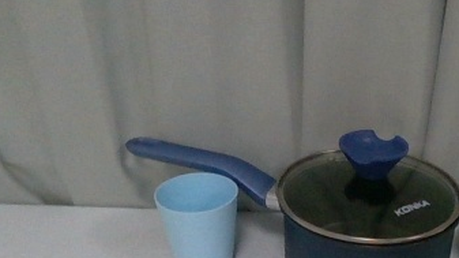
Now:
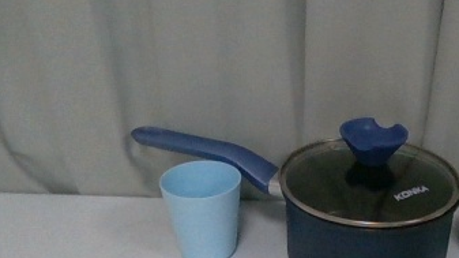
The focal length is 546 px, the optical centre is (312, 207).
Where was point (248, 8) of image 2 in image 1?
[245, 18]
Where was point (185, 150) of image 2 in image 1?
[181, 162]
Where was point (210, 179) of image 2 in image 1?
[206, 192]
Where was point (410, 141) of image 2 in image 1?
[411, 153]
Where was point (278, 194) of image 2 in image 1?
[275, 207]
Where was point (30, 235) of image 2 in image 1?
[22, 248]
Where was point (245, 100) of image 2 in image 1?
[242, 111]
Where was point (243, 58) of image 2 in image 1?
[240, 68]
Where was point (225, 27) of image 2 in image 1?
[222, 37]
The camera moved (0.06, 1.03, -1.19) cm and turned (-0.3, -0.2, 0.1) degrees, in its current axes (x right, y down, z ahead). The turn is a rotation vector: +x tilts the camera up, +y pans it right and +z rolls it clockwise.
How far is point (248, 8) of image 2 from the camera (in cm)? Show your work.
Match in image 1: (245, 18)
Lens distortion: small
Corrected for the turn = (245, 18) rotated by (0.3, 0.2, -0.1) degrees = (246, 15)
Disparity in y = 15 - 8 = 7 px, too small to triangulate
Depth ~ 50.8 cm
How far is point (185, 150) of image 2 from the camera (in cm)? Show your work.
Match in image 1: (181, 162)
Lens distortion: small
Corrected for the turn = (181, 162) rotated by (0.3, 0.2, -0.1) degrees = (183, 159)
Disparity in y = 159 - 150 = 9 px, too small to triangulate
Depth ~ 56.3 cm
